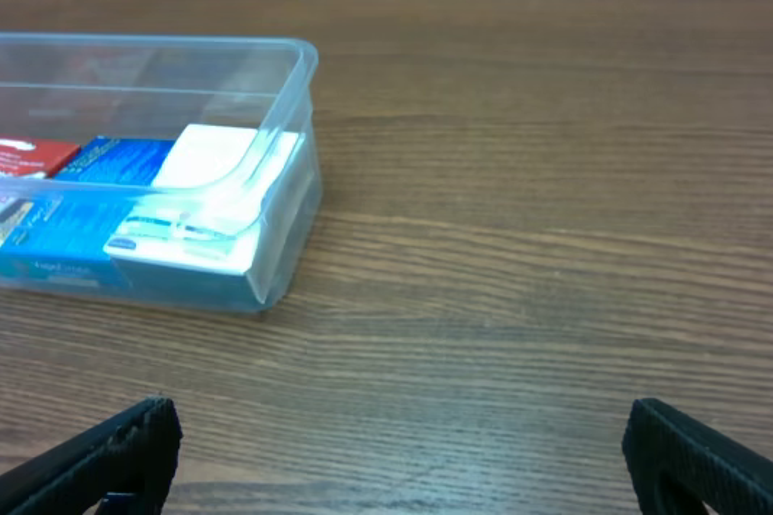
How much reach is still needed along the approach axis to get level with the blue cardboard medicine box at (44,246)?
Around 6.1 inches

gripper has to go left to reach the blue cardboard medicine box? Answer yes or no.
Yes

